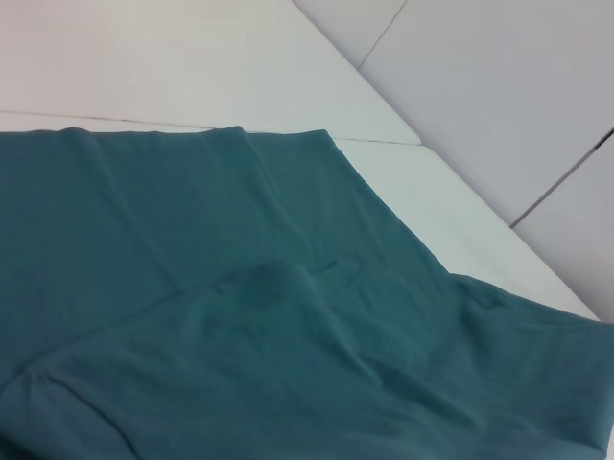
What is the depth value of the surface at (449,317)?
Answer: 574 mm.
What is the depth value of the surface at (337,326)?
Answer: 468 mm.
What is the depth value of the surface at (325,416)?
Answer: 390 mm.
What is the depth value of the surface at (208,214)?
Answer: 478 mm.
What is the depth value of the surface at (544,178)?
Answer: 875 mm.
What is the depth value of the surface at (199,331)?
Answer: 379 mm.
